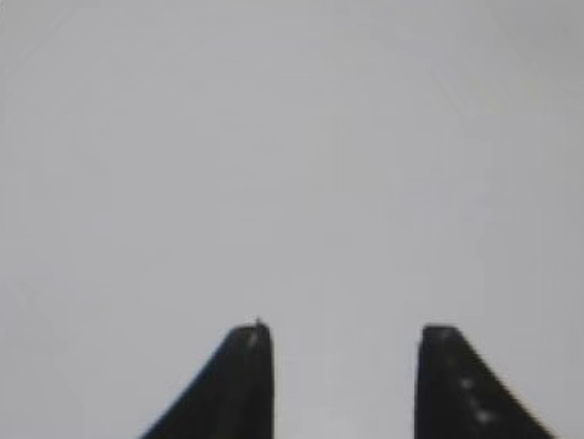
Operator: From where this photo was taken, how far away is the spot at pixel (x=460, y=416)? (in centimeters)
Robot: Roughly 9.2 cm.
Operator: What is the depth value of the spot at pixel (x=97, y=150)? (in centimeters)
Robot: The camera is 41.0 cm from the spot at pixel (x=97, y=150).
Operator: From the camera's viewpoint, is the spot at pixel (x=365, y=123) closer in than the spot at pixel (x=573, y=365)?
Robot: no
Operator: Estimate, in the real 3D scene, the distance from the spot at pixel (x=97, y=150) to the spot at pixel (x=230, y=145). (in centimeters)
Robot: My estimate is 6.6 cm.
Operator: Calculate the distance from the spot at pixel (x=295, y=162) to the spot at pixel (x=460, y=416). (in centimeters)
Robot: I'd say 30.9 cm.
